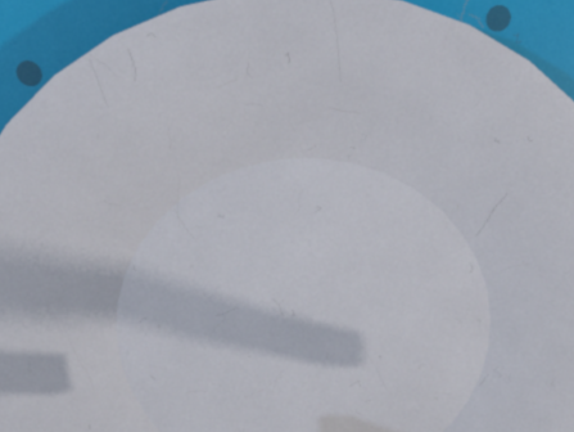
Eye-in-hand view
Question: In this picture, how far from the camera is pixel (x=116, y=278), in mm?
Answer: About 173 mm.

Question: What's the depth to the plate @ (x=297, y=279), in mm?
Answer: About 173 mm.

Question: the depth at pixel (x=337, y=81), in mm?
Answer: About 149 mm.

Question: Depth estimate for pixel (x=312, y=346), please. Report lengths in mm.
Answer: About 180 mm.

